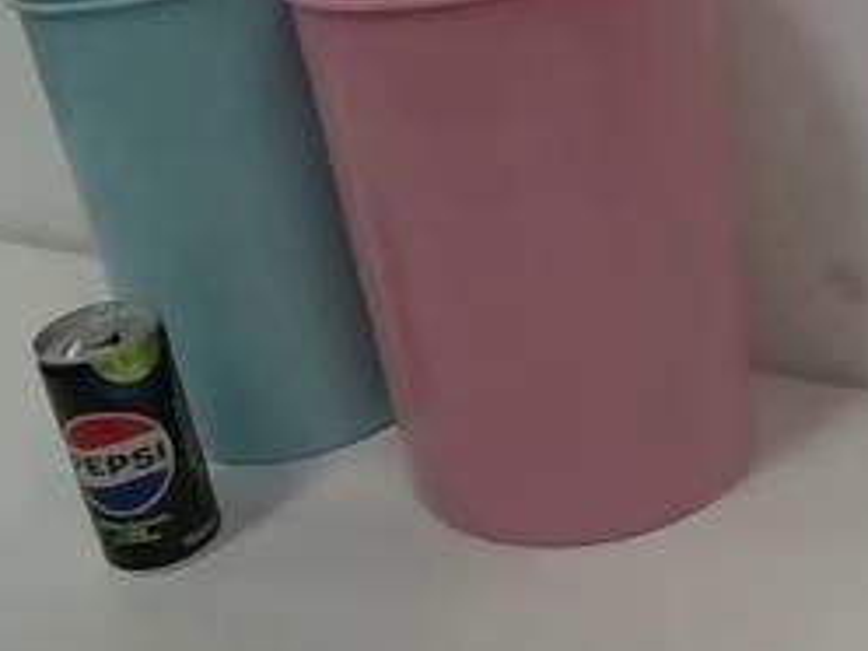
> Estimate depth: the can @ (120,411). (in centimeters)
approximately 54.2 centimeters
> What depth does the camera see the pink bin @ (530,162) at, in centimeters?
approximately 46.8 centimeters
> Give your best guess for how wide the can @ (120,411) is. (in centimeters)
approximately 5.0 centimeters
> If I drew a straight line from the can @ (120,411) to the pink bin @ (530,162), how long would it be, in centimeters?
approximately 19.5 centimeters
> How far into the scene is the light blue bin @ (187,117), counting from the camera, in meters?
approximately 0.564 meters
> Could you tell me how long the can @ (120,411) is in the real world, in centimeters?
approximately 11.2 centimeters
